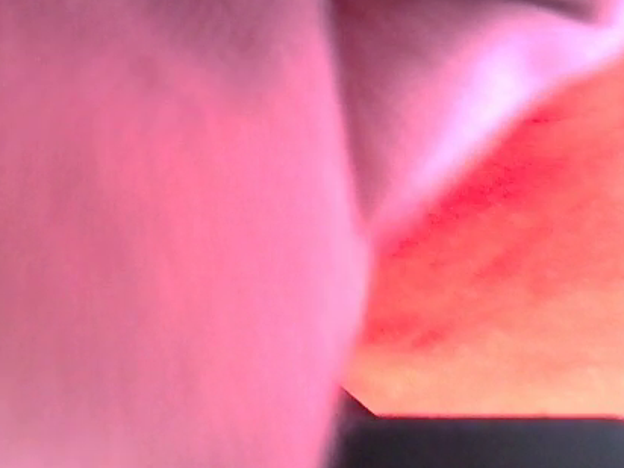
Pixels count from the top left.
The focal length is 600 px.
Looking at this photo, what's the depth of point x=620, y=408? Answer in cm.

18.3 centimetres

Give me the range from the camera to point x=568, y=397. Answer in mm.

180 millimetres

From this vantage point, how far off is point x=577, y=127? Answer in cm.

14.5 centimetres

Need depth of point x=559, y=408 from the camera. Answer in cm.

18.1 centimetres

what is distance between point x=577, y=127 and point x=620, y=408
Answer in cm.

9.3 centimetres

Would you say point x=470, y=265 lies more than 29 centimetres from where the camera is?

no

